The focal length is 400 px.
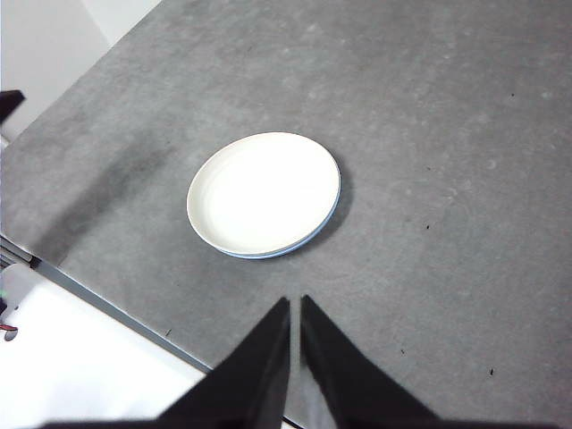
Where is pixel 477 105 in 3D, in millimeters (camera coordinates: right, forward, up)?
(251, 550, 147)

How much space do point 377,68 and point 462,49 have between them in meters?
0.127

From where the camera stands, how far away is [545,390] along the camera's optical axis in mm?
360

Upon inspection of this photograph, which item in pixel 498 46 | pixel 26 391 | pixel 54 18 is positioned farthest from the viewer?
pixel 54 18

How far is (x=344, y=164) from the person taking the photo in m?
0.551

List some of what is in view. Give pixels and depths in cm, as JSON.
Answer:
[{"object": "white plate", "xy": [263, 192], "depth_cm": 54.8}, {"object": "blue plate", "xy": [308, 234], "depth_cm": 47.6}]

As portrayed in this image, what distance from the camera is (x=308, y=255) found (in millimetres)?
488

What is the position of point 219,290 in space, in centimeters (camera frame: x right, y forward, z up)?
(-9.0, 49.3, -9.4)

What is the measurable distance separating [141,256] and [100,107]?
36.4cm

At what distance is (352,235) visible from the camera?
488 mm

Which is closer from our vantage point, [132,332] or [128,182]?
[132,332]

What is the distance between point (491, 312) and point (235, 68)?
568 millimetres

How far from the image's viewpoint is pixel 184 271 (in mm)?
520

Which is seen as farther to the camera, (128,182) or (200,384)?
(128,182)

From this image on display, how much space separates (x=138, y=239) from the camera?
56.7cm

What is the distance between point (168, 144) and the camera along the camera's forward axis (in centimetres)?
66.0

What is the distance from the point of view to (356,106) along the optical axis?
604 millimetres

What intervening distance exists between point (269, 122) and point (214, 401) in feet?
1.924
